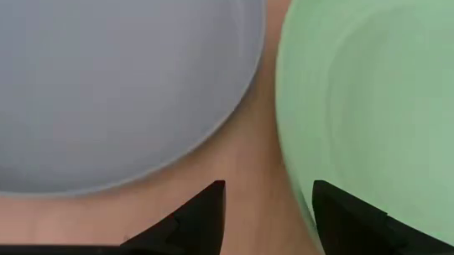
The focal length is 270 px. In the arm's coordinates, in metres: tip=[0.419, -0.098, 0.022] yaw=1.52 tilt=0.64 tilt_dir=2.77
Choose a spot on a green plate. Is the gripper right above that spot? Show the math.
Green plate: at (393, 68)
Going straight down, the gripper lands at: (248, 196)
Error right in the picture ≈ 0.083 m
Error up in the picture ≈ 0.073 m
Picture right, in the arm's axes = (cos(yaw), sin(yaw)) = (cos(1.52), sin(1.52)) = (0.051, 0.999)
Picture up, in the arm's axes = (-sin(yaw), cos(yaw)) = (-0.999, 0.051)
Move = error right × picture right + error up × picture up = 0.083 × (0.051, 0.999) + 0.073 × (-0.999, 0.051) = (-0.069, 0.087) m
New position = tip + move = (0.419, -0.098) + (-0.069, 0.087) = (0.350, -0.011) m
Length of the move = √((-0.069)² + 0.087²) = 0.111 m
Lined up (within 0.02 m)? 0.111 ≥ 0.02, so no
